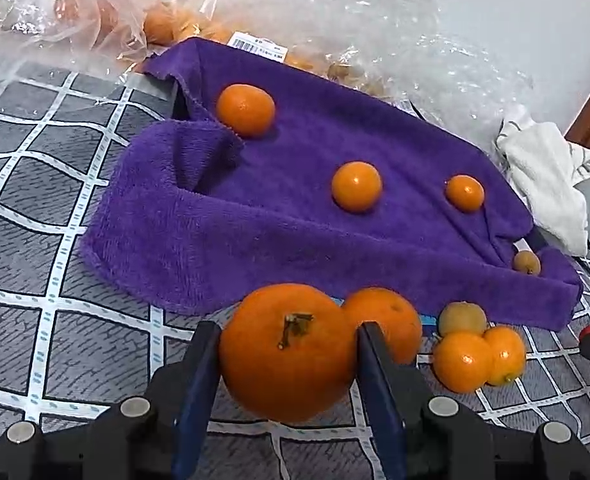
1. What is the distance between pixel column 238, row 154 and pixel column 259, row 188, measured point to point? Measure in centimetres. Return JSON.
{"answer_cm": 2.3}
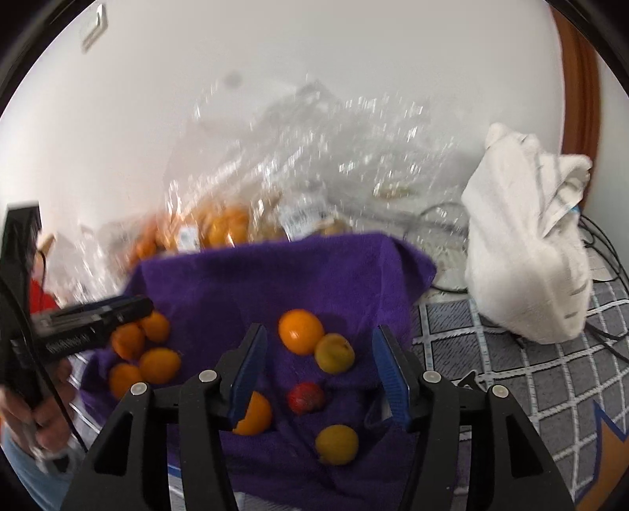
2. What is the distance between pixel column 231, row 468 and pixel column 382, row 251, measured point to point? Measure in centimetres. Return JSON.
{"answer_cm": 20.5}
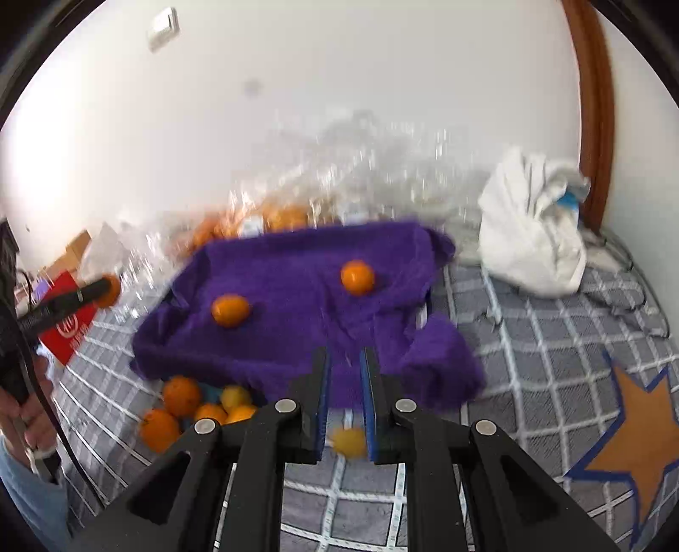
3. What is the distance between pixel column 466, row 419 and pixel column 356, row 507, measured point to point? Measure in centimetres. Return JSON.
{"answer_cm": 9.7}
